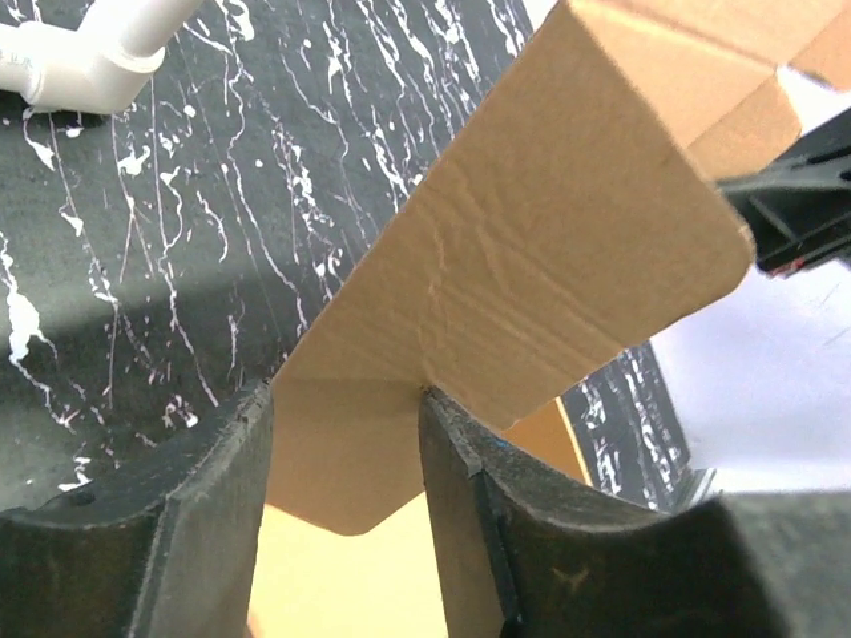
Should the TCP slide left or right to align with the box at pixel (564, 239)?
Right

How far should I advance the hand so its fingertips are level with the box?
0.010 m

